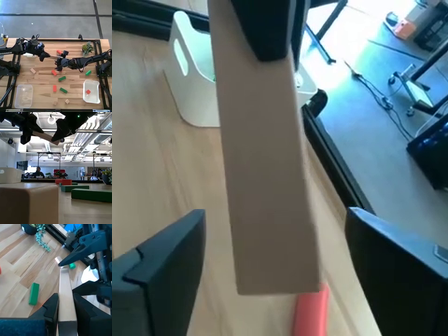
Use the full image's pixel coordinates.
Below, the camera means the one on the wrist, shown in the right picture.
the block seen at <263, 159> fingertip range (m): 0.022
